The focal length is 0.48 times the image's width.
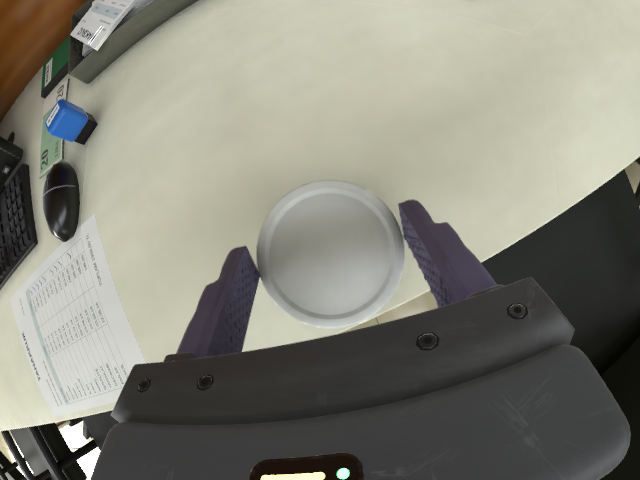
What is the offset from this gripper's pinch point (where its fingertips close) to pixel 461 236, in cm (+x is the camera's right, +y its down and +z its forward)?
(11.3, -0.3, 7.8)

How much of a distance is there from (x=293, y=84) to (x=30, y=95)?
0.526 meters

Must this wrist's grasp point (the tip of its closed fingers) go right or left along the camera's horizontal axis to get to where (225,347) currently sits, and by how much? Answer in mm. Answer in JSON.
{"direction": "left", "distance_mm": 37}

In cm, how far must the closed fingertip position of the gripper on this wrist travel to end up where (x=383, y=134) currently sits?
13.6

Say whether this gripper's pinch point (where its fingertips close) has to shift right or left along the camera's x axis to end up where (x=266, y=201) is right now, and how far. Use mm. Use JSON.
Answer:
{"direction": "left", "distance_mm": 48}

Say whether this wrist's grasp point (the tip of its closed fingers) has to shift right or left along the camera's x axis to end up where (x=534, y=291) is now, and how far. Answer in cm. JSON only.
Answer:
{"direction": "right", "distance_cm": 4.5}

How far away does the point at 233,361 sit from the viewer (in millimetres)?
66

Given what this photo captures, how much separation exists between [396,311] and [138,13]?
0.993 metres

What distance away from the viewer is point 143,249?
0.889ft

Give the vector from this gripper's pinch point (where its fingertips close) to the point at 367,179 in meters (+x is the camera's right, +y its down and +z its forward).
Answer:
(0.036, -0.050, 0.090)

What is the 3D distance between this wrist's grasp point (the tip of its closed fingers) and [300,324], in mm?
118

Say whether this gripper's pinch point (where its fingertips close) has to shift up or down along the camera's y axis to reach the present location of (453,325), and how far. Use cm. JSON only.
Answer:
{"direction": "down", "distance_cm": 1.7}

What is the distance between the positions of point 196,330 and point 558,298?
0.580 metres

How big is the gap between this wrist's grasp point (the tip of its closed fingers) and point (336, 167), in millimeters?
112

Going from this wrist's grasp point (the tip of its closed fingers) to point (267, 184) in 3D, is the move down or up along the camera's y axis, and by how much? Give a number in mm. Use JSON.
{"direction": "up", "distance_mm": 48}

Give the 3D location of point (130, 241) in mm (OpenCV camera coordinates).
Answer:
(-197, 2, 274)

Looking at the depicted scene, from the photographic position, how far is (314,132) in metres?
0.250

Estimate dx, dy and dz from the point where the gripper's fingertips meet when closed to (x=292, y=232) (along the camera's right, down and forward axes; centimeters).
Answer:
(-1.7, -0.4, 0.3)

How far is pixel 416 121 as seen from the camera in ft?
0.782

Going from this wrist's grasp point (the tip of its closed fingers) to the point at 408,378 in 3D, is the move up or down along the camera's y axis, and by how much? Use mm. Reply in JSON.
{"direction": "down", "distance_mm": 25}
